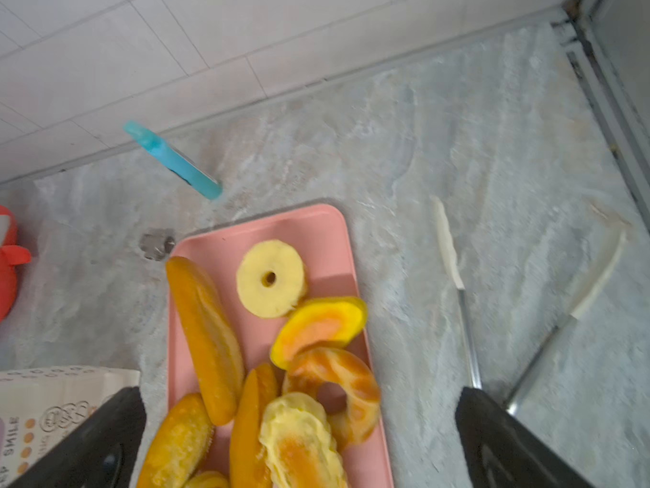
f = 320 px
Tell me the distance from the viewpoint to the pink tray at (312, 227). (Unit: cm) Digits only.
43.9

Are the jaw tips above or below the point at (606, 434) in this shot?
above

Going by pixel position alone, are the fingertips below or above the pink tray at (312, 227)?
below

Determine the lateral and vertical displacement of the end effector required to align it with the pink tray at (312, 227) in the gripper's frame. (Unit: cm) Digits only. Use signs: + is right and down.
[2.5, 11.5]

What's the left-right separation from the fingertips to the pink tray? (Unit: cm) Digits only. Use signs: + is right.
2.5

